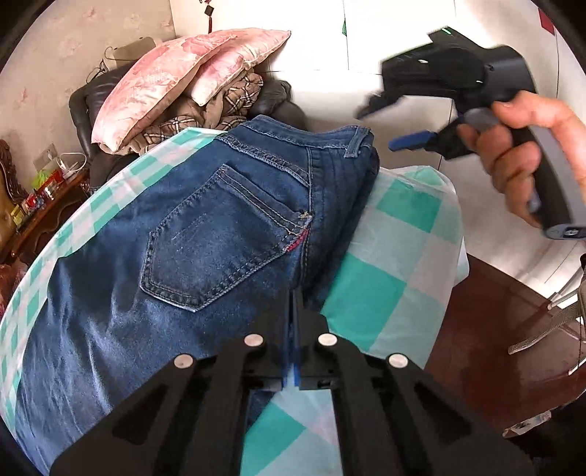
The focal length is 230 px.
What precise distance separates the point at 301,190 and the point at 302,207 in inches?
0.81

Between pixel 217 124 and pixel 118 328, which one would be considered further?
pixel 217 124

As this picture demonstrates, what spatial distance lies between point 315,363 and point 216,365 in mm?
33

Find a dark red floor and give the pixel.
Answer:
(487, 311)

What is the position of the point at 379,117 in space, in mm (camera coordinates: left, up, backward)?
(-341, 481, -736)

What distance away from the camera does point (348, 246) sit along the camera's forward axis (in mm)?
168

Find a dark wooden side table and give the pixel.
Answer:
(59, 199)

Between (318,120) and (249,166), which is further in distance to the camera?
(318,120)

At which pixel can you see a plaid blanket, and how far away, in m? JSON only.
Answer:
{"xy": [234, 99], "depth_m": 0.697}

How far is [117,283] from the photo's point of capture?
0.503ft

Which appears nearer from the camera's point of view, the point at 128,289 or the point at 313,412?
the point at 313,412

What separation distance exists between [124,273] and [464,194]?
1038mm

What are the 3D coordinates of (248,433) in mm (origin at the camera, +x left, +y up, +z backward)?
(23, -105, -89)

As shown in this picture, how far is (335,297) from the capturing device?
143 millimetres

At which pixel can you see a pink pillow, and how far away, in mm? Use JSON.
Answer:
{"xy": [172, 77], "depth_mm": 485}

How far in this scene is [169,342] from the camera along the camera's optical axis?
12.2cm

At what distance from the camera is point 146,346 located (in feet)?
0.39

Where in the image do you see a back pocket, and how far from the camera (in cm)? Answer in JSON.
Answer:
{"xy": [220, 242], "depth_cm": 17.0}

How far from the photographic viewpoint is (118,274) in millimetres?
160

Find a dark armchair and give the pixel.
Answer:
(82, 106)

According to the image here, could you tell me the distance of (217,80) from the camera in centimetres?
60.9

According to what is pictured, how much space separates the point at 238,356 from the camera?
0.07 m

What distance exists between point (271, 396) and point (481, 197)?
999 mm
